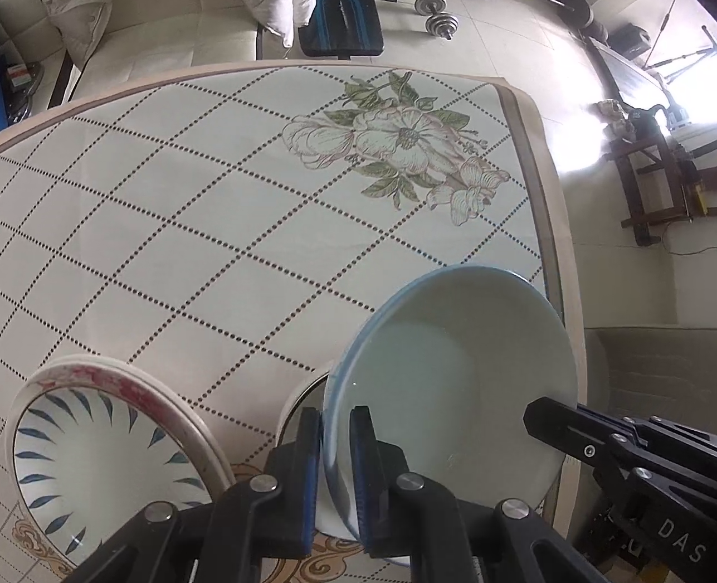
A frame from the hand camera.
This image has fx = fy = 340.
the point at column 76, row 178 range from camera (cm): 20
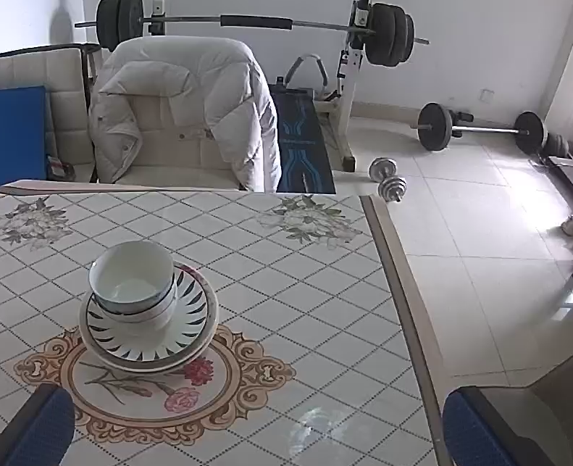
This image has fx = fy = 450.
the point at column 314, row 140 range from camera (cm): 207
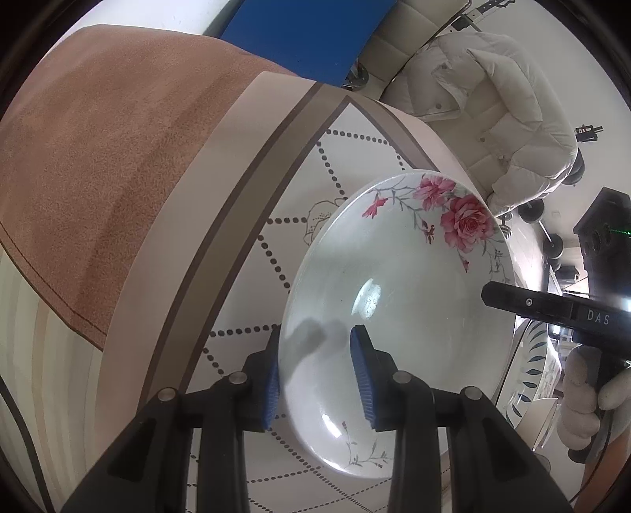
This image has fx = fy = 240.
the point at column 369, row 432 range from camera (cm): 13
